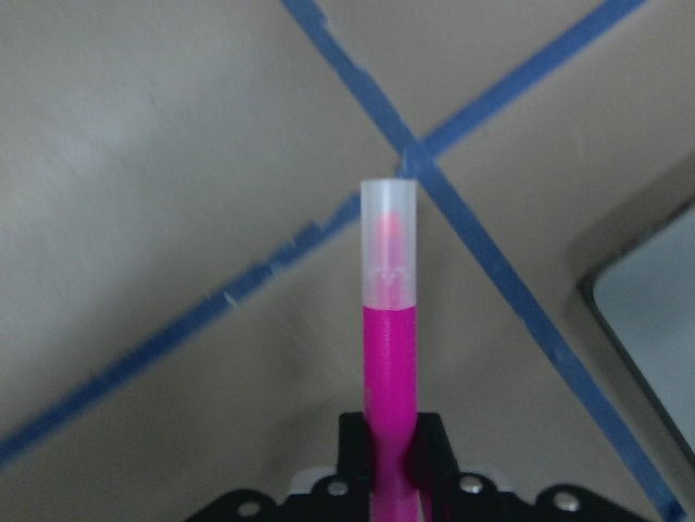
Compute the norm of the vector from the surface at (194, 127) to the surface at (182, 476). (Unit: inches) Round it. 5
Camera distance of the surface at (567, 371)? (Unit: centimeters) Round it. 21
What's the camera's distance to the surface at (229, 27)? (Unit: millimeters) 179
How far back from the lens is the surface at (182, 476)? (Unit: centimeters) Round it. 20
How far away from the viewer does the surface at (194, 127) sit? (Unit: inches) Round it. 7
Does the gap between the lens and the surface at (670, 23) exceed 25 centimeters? No
